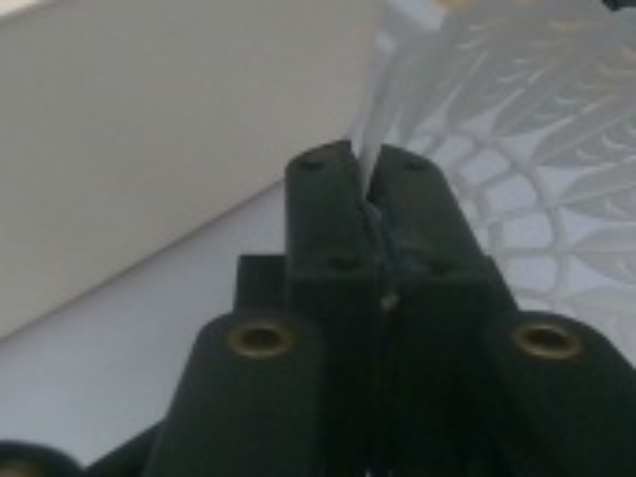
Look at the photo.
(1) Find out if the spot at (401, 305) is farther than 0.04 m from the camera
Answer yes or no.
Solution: Yes.
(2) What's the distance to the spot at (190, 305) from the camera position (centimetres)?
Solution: Around 31.2 cm.
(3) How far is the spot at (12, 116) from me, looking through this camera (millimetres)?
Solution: Around 210 mm.
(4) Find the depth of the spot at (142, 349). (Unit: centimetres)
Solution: Around 29.9 cm.
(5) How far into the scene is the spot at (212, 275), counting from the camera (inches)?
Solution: Around 12.6 in.
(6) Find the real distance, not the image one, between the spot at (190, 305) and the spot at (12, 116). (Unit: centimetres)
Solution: Around 12.2 cm.
